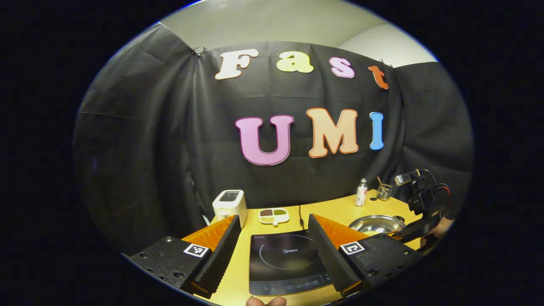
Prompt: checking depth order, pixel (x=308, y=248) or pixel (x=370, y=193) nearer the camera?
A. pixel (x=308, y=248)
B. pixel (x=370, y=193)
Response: A

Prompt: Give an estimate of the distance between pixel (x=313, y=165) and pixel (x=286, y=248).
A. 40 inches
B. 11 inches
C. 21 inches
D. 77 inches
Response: C

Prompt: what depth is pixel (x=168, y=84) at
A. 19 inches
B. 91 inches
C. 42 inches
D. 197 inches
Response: A

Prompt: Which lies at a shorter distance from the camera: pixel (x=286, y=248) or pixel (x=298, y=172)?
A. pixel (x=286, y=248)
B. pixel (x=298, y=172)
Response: A

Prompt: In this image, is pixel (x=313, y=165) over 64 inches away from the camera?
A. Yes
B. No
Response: B

